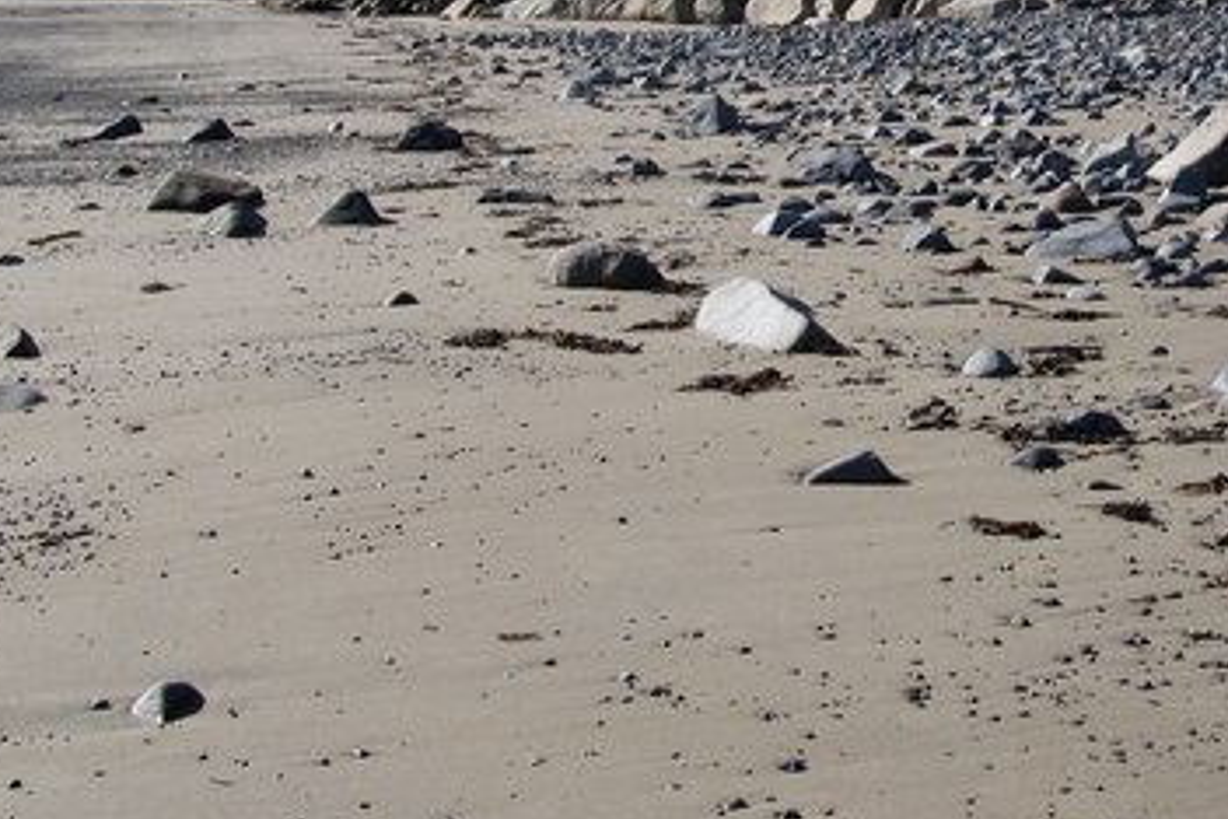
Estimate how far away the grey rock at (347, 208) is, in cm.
1084.4
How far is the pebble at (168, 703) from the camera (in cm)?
418.4
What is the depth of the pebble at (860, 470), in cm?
577.7
